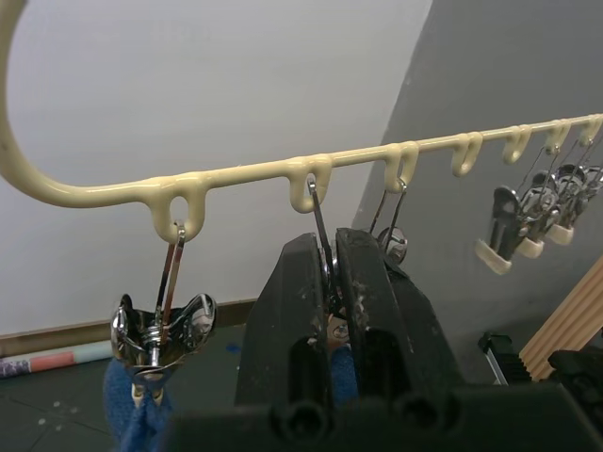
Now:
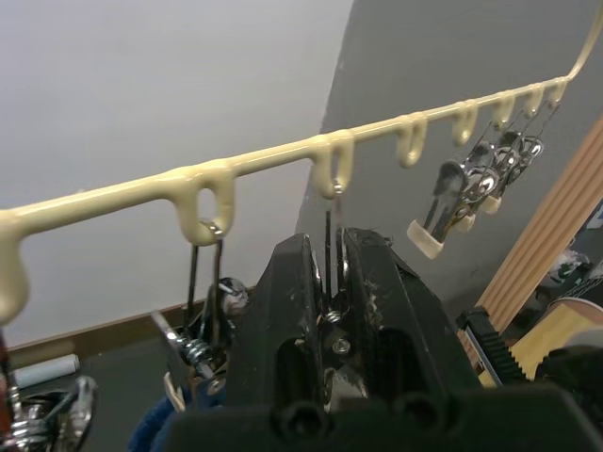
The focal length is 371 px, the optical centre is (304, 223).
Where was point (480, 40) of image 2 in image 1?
[559, 62]
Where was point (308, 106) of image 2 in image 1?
[371, 120]
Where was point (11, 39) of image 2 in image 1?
[113, 49]
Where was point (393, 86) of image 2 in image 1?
[460, 104]
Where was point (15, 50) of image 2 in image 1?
[115, 59]
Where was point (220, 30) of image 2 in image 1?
[295, 44]
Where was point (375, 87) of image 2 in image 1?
[441, 104]
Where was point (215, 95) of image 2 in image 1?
[283, 105]
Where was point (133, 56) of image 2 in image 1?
[213, 67]
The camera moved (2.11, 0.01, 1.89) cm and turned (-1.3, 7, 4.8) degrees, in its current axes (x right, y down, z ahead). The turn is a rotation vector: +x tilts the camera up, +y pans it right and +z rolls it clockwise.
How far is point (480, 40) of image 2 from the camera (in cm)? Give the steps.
Same point in image 1: (559, 62)
Lens distortion: small
Corrected for the turn = (559, 62) rotated by (1.3, -7, -4.8) degrees = (486, 46)
Parallax in x = 486 − 480 = 6 px, too small to triangulate
Depth by eye ≈ 61.2 cm
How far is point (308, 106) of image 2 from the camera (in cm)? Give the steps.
Same point in image 1: (371, 120)
Lens distortion: small
Corrected for the turn = (371, 120) rotated by (1.3, -7, -4.8) degrees = (316, 109)
Parallax in x = 316 − 308 = 8 px, too small to triangulate
Depth by eye ≈ 87.5 cm
